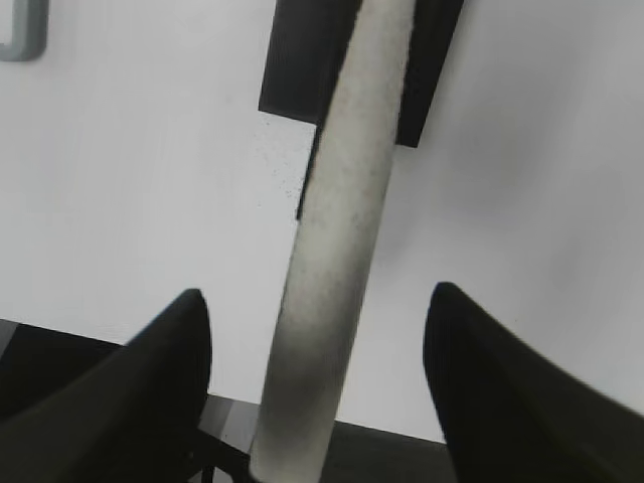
What's the range from the camera to the handle located at (336, 201) in inches? Number only. Answer: 3.9
What's the range from the camera to point (354, 291) in inches? Number only. Answer: 4.3
What's the range from the camera to point (121, 187) in inches? Number only. Answer: 10.0
What's the range from the camera to point (119, 255) in inches? Number only. Answer: 10.7
What's the range from the camera to point (524, 209) in inches? Number only. Answer: 9.8
What's the range from the camera to point (290, 40) in inches? Number only. Answer: 8.6
Estimate how far from the lens point (127, 411) is. Report lengths in inches. Number only. Answer: 2.8
What's the z-distance of point (199, 274) from the camera in inches? Number only. Answer: 10.8
